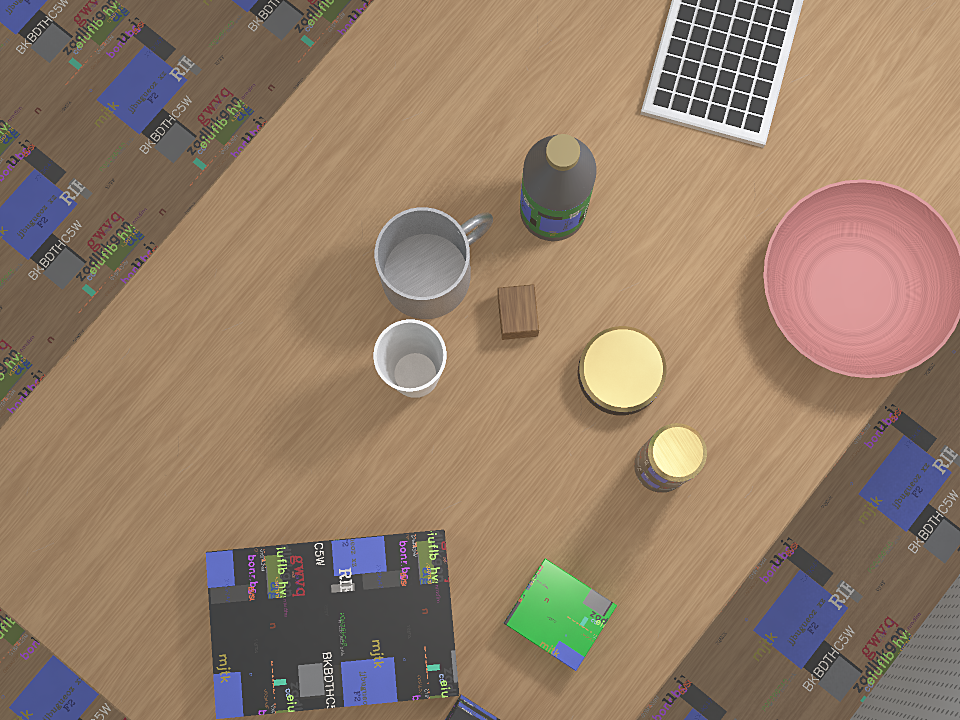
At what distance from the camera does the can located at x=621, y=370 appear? 4.8 ft.
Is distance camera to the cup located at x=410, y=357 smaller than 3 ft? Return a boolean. False
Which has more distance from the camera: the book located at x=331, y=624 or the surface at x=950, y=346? The surface at x=950, y=346.
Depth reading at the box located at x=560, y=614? 4.7 ft.
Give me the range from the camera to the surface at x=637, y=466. 4.8 ft.
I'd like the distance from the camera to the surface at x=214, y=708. 4.7 ft.
